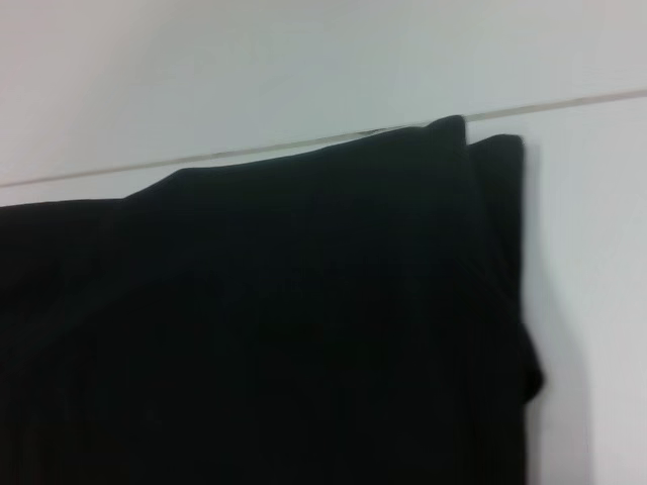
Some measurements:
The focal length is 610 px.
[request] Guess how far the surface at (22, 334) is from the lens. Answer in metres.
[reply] 0.365 metres
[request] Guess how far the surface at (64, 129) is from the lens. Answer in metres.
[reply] 0.542 metres
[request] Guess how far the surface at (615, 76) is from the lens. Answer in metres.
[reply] 0.319 metres
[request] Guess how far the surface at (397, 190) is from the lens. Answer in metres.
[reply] 0.319 metres
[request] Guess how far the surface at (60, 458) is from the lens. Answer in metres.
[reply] 0.295 metres
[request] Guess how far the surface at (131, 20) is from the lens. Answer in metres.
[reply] 0.655 metres
